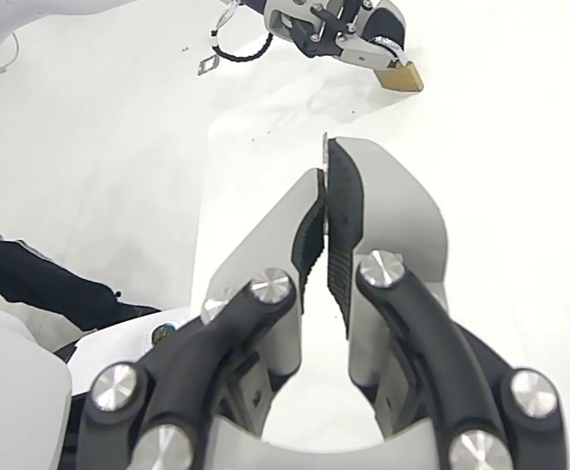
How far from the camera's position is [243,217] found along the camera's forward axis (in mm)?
429

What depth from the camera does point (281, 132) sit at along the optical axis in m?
0.458

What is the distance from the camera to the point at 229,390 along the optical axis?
8.0 cm

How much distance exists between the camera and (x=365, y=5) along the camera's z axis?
0.351 m

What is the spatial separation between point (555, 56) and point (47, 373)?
0.565 metres

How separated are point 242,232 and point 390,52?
8.40 inches

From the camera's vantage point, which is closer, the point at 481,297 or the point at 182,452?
the point at 182,452

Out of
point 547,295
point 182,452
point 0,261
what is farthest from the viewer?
point 0,261

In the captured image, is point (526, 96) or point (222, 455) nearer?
point (222, 455)

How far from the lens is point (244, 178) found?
1.493 feet

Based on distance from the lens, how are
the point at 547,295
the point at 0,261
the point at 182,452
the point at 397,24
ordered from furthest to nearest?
1. the point at 0,261
2. the point at 397,24
3. the point at 547,295
4. the point at 182,452

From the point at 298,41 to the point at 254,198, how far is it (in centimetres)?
15.7

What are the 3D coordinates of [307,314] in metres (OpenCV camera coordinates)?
(0.017, 0.058, 0.341)

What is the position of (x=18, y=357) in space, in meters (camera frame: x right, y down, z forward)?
(-0.264, 0.120, 0.448)

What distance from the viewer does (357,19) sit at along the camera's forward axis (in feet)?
1.161

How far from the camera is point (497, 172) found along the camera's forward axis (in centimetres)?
30.6

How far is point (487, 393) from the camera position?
0.231ft

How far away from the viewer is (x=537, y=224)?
276 millimetres

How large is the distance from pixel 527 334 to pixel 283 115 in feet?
1.055

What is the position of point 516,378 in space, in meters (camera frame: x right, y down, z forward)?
(0.040, 0.024, 0.076)

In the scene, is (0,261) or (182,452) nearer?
(182,452)

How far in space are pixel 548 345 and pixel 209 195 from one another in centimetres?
34.0

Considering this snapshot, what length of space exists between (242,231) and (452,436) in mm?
363
